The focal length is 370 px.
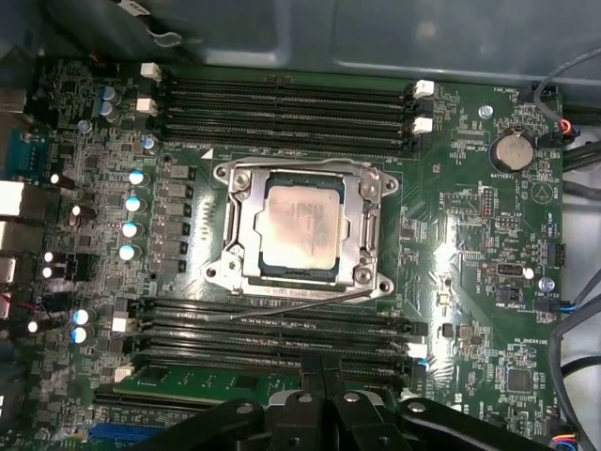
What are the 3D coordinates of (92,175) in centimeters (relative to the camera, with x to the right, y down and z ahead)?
(-11.6, -3.1, 20.9)

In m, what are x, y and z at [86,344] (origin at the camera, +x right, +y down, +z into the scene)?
(-0.114, 0.062, 0.200)

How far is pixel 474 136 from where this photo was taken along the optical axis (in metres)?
0.209

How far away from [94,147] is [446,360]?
0.227 metres

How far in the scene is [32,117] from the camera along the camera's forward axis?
19.5cm

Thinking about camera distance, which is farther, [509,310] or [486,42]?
[509,310]

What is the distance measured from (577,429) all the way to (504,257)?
0.090 m

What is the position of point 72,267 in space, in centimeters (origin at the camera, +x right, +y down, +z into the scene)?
(-11.9, 2.0, 19.5)

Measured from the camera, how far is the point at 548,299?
0.199m

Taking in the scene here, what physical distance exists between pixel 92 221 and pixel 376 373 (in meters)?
0.174

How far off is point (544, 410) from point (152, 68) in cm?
27.4

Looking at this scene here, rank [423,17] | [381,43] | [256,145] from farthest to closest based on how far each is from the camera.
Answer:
1. [256,145]
2. [381,43]
3. [423,17]

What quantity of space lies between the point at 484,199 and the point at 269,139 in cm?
12.3

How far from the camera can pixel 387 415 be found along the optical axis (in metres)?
0.107

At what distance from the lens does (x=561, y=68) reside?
0.181 metres

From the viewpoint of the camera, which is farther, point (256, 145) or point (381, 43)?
point (256, 145)

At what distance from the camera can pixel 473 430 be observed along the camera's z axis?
97 mm

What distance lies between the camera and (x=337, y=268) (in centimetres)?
19.6

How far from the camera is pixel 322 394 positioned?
12.0 centimetres

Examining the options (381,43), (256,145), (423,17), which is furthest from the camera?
(256,145)

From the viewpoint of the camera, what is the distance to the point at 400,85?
0.211m

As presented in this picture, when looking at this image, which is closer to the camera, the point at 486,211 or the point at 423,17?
the point at 423,17

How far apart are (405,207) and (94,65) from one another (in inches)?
7.58
